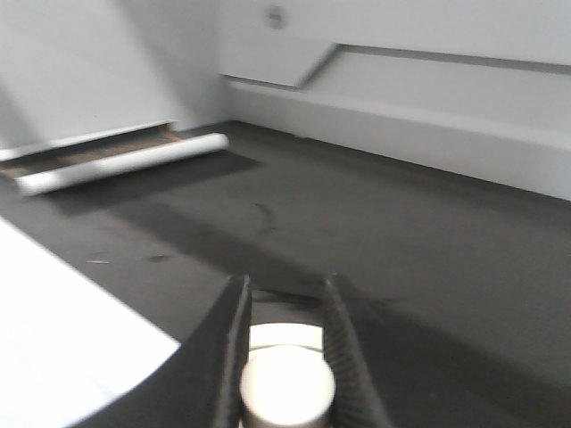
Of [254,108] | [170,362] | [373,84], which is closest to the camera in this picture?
[170,362]

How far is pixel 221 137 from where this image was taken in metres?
1.004

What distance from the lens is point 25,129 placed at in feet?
2.885

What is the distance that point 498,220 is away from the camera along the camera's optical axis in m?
0.747

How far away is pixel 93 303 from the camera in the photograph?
0.458 m

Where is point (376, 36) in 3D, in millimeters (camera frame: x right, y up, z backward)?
(185, 346, -955)

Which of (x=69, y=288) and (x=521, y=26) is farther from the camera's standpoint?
(x=521, y=26)

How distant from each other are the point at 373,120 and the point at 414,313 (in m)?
0.629

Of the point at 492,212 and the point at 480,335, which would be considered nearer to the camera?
the point at 480,335

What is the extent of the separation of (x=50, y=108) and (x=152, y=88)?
0.258m

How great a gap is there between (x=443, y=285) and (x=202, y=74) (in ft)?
2.976

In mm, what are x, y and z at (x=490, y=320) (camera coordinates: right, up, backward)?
(223, -137, -499)

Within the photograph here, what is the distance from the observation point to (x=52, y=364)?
398mm

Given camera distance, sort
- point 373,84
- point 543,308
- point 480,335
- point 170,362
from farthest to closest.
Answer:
point 373,84 → point 543,308 → point 480,335 → point 170,362

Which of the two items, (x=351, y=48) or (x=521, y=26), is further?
(x=351, y=48)

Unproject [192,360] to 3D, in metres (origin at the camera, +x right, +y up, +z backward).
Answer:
(-0.018, -0.030, -0.082)

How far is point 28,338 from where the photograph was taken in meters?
0.423

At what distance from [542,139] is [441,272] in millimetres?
429

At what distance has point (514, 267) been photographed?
607 mm

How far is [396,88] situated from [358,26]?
0.521 ft

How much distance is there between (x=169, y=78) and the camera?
1.139 m

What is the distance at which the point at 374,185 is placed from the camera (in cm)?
86.7

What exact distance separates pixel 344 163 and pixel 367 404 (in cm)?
92.9
